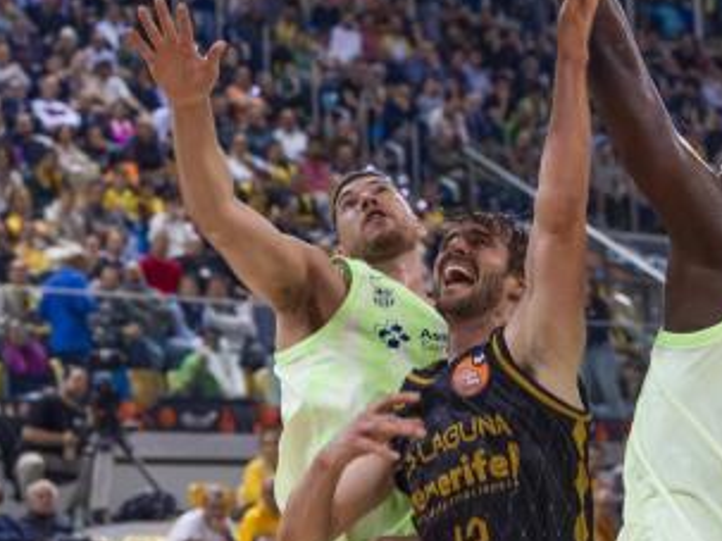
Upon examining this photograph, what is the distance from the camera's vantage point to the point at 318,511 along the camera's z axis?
5647 mm

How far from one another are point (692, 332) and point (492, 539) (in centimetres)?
90

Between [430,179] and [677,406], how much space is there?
1657 centimetres

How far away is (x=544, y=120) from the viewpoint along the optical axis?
2312 centimetres

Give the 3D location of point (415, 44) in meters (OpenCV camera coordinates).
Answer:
(0.58, -2.39, 23.87)

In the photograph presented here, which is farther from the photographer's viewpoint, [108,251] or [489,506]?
[108,251]

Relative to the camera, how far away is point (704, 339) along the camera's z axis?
4918mm

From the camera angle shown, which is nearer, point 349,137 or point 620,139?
point 620,139

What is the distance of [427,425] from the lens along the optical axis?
561 centimetres

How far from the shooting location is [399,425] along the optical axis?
213 inches

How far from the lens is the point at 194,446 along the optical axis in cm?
1590

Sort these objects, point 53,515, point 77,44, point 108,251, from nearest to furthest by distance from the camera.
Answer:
point 53,515 < point 108,251 < point 77,44

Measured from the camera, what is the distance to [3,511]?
14.3 metres

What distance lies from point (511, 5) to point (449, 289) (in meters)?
20.5

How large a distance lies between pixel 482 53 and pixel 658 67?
7.93ft

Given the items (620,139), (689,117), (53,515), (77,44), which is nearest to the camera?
(620,139)

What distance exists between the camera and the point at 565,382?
5.52m

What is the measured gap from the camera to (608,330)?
684 inches

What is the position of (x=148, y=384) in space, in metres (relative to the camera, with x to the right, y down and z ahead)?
(-1.46, 0.79, 15.68)

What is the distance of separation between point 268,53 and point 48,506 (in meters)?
9.51

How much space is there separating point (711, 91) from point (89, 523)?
41.5 feet

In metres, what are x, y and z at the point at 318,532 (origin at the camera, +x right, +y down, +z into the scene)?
(-0.11, 0.65, 5.68)

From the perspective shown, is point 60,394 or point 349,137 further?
point 349,137
